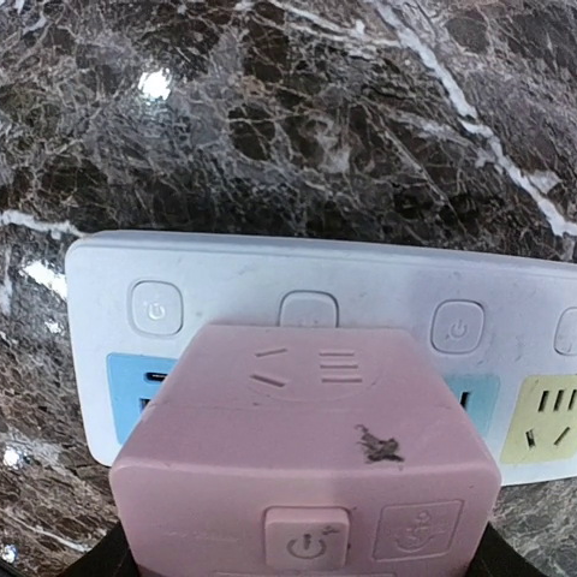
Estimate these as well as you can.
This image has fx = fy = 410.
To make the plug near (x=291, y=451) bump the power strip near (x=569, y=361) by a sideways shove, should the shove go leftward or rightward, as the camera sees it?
rightward
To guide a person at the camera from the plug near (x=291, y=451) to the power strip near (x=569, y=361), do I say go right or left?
right
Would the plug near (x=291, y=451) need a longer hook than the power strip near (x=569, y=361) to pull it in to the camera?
no
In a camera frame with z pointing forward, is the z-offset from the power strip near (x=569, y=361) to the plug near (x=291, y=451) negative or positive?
negative
